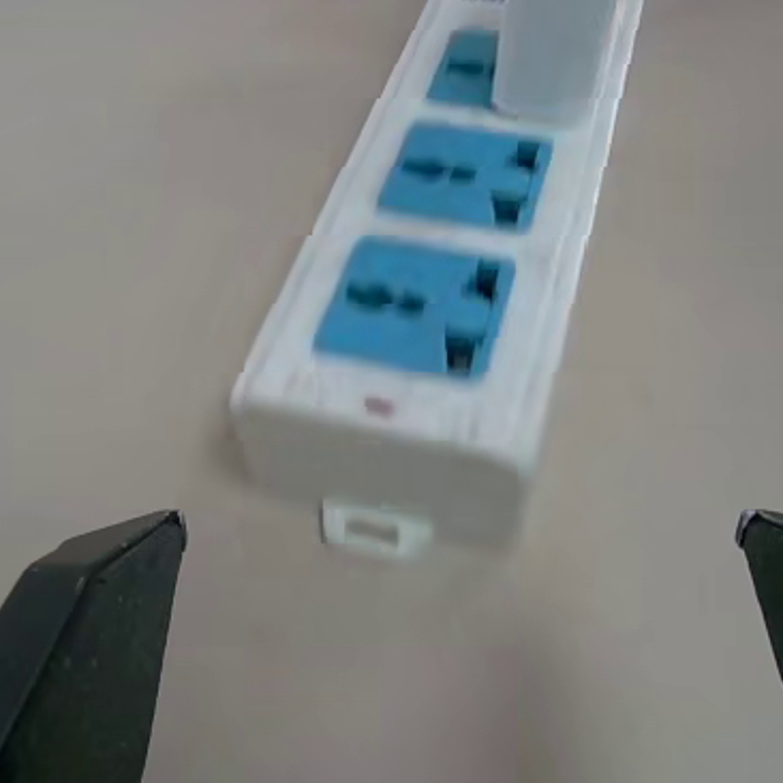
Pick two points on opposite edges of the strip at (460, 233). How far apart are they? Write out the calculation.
Physical size ≈ 5.3 cm
Edges: (325, 202), (579, 261)
Size in pixels = √((579 − 325)² + (261 − 202)²) = 261 px
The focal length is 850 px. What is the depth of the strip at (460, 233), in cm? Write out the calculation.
Distance = focal length × physical size / size in pixels = 850 × 5.3 / 261 = 17.3 cm
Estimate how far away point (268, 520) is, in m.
0.17
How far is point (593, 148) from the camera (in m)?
0.18
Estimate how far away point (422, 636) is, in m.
0.15
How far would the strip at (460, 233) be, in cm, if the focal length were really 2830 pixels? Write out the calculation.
Distance = focal length × physical size / size in pixels = 2830 × 5.3 / 261 = 57.5 cm
